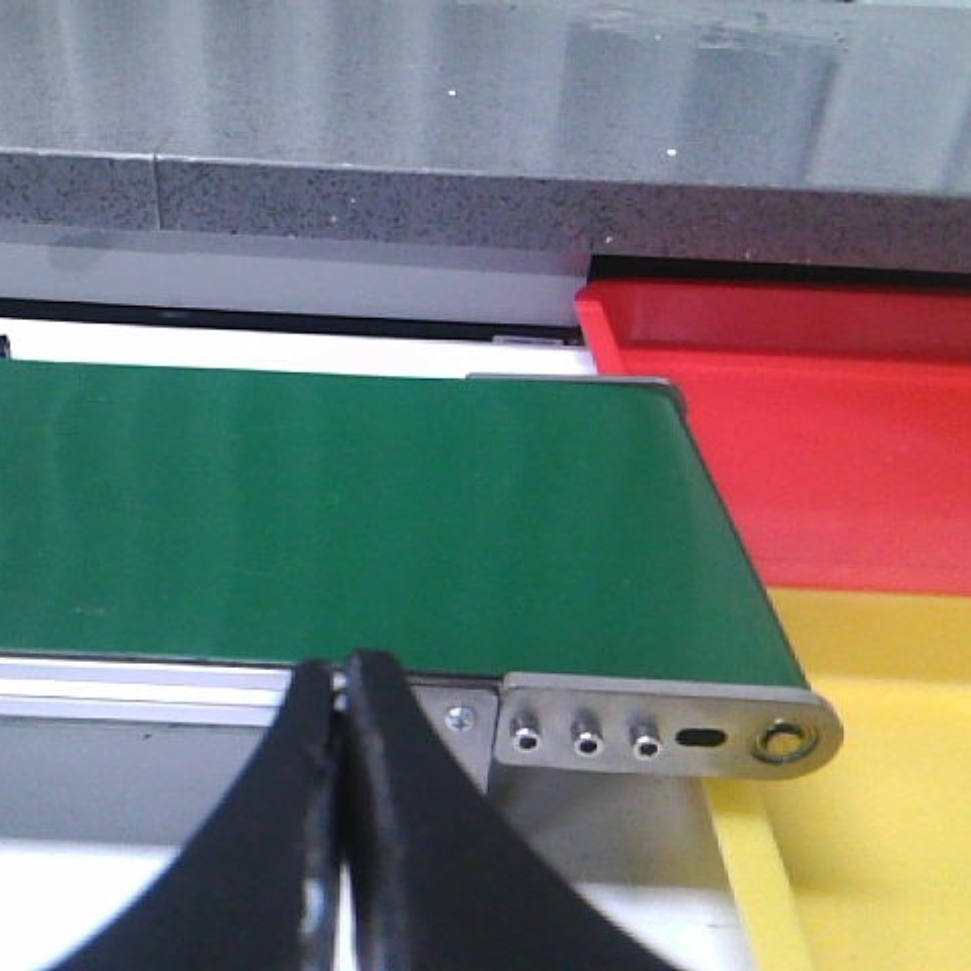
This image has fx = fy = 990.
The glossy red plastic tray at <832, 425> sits 0.428 m from the gripper's fingertips.
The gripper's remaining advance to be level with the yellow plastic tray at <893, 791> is 0.148 m.
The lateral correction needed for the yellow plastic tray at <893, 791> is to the right.
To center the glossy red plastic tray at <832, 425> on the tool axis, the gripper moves 0.227 m right and 0.079 m down.
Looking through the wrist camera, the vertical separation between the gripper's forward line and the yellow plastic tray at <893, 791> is 0.125 m down.
